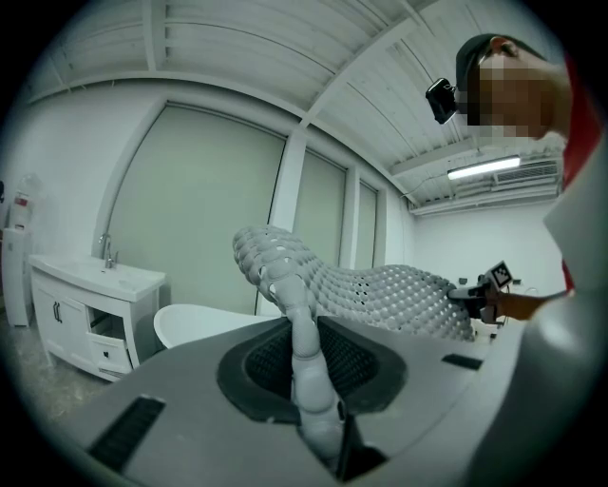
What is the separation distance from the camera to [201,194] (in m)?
1.083

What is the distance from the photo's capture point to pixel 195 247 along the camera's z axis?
1.047 m

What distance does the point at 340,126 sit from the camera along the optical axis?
5.017 ft

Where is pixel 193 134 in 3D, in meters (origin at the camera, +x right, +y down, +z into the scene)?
(-1.126, -1.109, 1.008)

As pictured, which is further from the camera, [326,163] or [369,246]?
[369,246]

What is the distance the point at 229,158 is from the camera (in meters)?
1.207

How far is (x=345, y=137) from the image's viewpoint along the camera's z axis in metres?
1.543

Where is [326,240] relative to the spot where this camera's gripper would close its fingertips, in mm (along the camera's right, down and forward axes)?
(248, -109, 1627)

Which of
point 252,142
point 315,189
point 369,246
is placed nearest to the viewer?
point 252,142

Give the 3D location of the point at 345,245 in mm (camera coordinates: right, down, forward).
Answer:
(514, 15, 1808)

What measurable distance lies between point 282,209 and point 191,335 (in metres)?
1.243

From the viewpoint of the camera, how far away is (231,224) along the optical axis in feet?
3.985

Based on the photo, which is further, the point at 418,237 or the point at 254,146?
the point at 418,237

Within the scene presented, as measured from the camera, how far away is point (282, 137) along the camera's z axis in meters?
1.491

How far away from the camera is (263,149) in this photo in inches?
54.67

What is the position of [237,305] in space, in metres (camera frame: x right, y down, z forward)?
(-0.633, 0.567, 1.199)

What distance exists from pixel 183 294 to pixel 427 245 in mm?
4040

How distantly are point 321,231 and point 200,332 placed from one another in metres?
1.510

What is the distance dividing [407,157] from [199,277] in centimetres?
308.1

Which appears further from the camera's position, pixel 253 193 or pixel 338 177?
pixel 338 177

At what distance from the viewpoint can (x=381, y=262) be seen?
7.029ft

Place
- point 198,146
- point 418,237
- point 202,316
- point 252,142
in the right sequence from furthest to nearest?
1. point 418,237
2. point 252,142
3. point 198,146
4. point 202,316

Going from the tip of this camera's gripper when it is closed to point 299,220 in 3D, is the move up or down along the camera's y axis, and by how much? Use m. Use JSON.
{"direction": "up", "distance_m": 0.324}

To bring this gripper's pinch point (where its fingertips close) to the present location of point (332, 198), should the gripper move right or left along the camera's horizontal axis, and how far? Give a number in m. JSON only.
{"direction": "right", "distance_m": 0.344}

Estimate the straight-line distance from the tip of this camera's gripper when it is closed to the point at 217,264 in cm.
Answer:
129.7

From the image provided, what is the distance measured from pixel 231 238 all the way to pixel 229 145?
977 millimetres

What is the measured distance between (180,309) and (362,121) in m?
2.591
